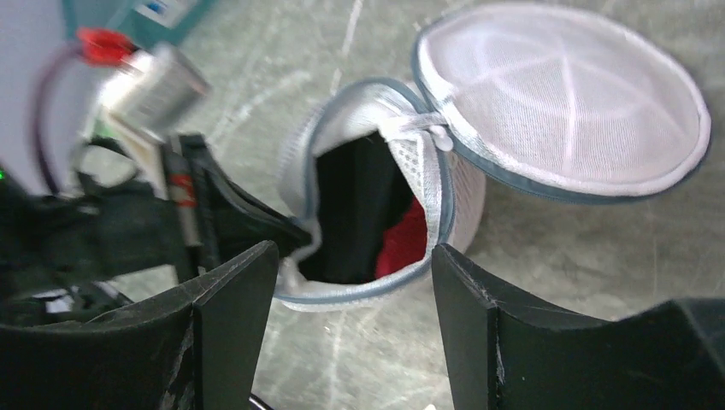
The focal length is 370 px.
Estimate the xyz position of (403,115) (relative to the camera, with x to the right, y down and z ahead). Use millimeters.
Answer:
(18, -46, 193)

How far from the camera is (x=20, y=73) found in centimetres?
54.9

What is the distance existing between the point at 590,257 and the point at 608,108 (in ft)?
0.313

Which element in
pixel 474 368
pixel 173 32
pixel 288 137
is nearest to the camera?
pixel 474 368

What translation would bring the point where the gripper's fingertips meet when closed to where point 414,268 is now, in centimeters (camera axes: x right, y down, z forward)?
(3.0, 1.7, 5.1)

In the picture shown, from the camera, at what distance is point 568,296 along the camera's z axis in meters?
0.232

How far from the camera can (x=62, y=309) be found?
0.460 metres

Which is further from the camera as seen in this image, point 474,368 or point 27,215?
point 27,215

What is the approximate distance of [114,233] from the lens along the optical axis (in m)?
0.208

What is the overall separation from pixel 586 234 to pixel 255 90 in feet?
1.127

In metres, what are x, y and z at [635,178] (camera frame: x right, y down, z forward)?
(0.122, -0.011, 0.169)

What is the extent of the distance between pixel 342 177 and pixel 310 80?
0.164 metres

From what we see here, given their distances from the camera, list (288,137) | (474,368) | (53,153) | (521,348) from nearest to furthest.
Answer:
1. (521,348)
2. (474,368)
3. (288,137)
4. (53,153)

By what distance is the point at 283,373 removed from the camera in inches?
13.10

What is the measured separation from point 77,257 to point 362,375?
21.0cm

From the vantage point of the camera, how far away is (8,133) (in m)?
0.552

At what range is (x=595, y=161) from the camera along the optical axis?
0.171 meters

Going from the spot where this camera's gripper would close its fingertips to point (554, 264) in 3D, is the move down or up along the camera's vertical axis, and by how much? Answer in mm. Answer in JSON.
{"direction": "down", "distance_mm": 21}

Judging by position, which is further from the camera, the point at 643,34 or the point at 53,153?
the point at 53,153

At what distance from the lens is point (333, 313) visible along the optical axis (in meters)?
0.316

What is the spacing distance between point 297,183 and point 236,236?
2.19 inches

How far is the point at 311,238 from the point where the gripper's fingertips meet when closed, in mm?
149

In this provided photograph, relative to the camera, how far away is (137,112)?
17.5cm

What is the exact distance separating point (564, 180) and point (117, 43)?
0.230 metres

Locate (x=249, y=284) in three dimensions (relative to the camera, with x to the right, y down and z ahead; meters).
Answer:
(-0.037, 0.025, 0.114)

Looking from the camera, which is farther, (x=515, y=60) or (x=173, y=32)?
(x=173, y=32)

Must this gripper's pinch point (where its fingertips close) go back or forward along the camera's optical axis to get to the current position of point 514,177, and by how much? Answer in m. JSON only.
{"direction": "forward", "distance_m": 0.023}
